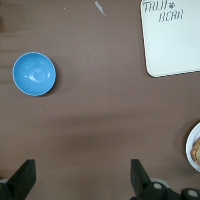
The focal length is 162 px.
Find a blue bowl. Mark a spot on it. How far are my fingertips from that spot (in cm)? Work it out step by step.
Where the fingertips would meet: at (83, 162), depth ≈ 16.4 cm
Blue bowl: at (34, 73), depth ≈ 54.9 cm
Forward = object depth − fingertip depth = 54.9 − 16.4 = 38.5 cm
Right of the fingertips ≈ -19.1 cm
Down from the fingertips ≈ -15.7 cm
Distance = √(forward² + right² + down²) = √(38.5² + (-19.1)² + (-15.7)²) = 45.8 cm
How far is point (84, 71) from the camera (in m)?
0.558
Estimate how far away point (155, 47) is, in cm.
54.9
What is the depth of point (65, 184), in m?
0.605
